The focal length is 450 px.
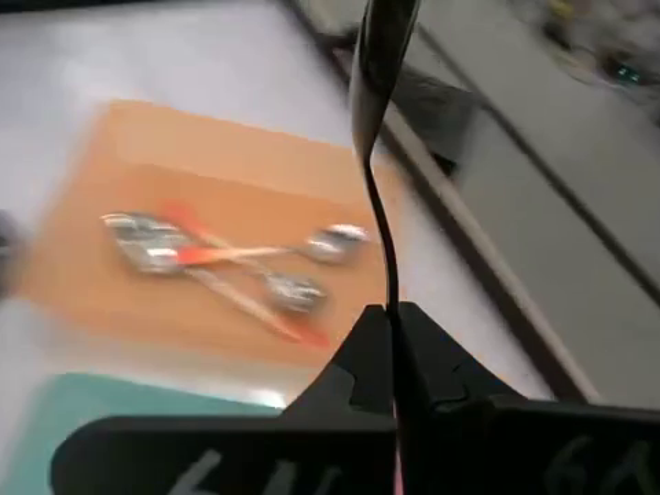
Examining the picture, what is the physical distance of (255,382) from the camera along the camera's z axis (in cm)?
34.5

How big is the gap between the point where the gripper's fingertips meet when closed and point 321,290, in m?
0.268

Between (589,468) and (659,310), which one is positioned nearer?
(589,468)

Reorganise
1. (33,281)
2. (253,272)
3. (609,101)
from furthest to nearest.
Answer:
(609,101) > (253,272) > (33,281)

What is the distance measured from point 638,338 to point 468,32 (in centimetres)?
166.0

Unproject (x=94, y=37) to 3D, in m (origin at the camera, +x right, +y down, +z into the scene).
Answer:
(-0.263, -0.234, 0.498)

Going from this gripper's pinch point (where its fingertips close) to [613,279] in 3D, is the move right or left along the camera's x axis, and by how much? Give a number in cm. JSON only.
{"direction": "right", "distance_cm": 102.4}

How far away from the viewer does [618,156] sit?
2.021 metres

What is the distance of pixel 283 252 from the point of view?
0.410m

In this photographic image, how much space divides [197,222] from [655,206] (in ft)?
6.983

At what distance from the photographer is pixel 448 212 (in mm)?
467

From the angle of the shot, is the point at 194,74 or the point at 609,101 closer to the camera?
the point at 194,74

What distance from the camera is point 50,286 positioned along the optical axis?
1.118ft

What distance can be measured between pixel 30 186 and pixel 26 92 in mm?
116

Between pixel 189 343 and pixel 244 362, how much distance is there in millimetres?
46

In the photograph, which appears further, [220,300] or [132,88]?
[132,88]

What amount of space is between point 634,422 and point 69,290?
38.7cm

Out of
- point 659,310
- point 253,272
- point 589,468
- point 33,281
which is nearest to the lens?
point 589,468

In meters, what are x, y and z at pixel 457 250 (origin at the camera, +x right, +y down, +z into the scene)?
(0.130, 0.004, 0.456)

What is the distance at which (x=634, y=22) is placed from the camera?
2446 mm

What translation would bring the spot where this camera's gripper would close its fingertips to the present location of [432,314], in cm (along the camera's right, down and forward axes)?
(8.2, 4.2, 30.1)

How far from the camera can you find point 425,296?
41.8 centimetres

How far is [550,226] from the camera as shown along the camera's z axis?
5.499 ft

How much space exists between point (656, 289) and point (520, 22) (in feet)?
5.439

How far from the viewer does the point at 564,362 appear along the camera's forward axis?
0.400 meters

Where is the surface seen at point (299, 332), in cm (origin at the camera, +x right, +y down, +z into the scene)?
(-2.6, 7.0, 37.2)

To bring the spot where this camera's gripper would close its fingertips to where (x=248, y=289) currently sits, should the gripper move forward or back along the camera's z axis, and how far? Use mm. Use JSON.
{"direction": "forward", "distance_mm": 275}
